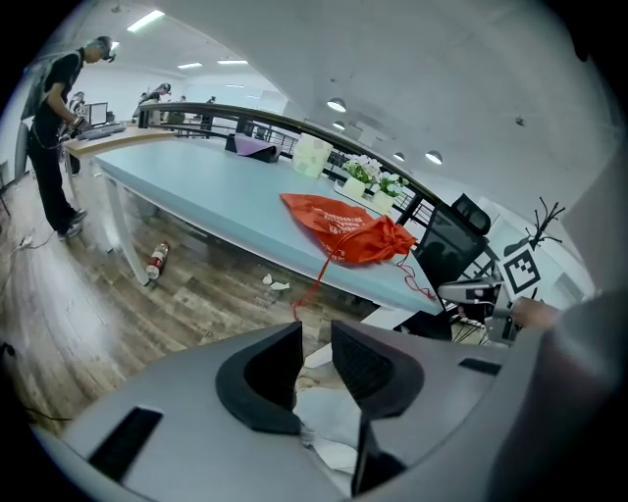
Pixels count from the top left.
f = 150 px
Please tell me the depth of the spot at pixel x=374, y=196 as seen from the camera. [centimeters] ~68.1 centimeters
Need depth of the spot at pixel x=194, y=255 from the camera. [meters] ~0.899 meters
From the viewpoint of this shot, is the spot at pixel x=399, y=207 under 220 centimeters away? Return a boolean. true
